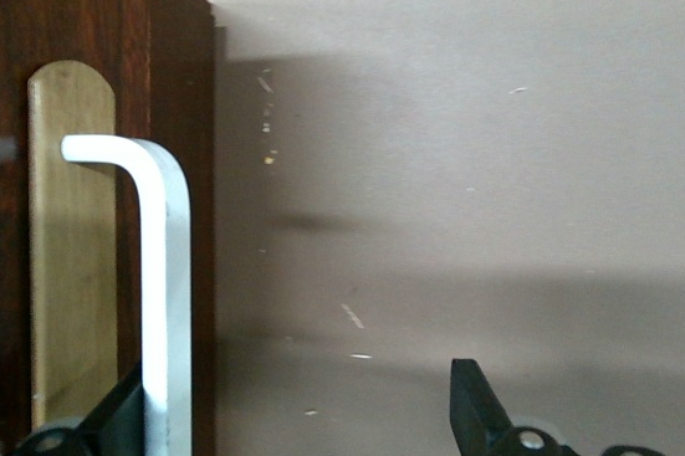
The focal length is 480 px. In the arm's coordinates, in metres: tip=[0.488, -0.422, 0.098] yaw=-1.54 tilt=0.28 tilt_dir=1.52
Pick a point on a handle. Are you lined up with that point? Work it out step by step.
Handle: pixel (167, 296)
Spot straight below the gripper: (375, 288)
Error right in the image ≈ -0.024 m
Error up in the image ≈ 0.038 m
Image right, in the arm's axes = (cos(yaw), sin(yaw)) = (cos(-1.54), sin(-1.54)) = (0.031, -1.000)
Image up, in the arm's axes = (-sin(yaw), cos(yaw)) = (1.000, 0.031)
Move = error right · image right + error up · image up = -0.024 · (0.031, -1.000) + 0.038 · (1.000, 0.031) = (0.037, 0.025) m
Goal = tip + move = (0.488, -0.422) + (0.037, 0.025) = (0.525, -0.397) m
Distance to move = √(0.037² + 0.025²) = 0.045 m
Lined up (within 0.02 m)? 0.045 ≥ 0.02, so no
